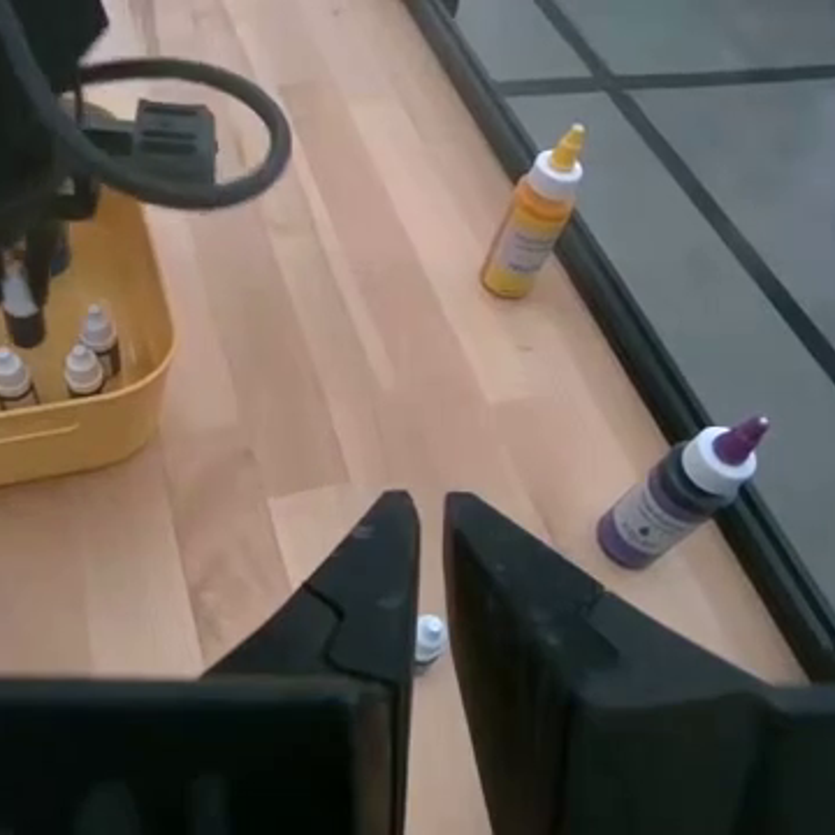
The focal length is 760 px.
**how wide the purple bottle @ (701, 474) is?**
3.2cm.

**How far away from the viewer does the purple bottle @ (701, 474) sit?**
32.8cm.

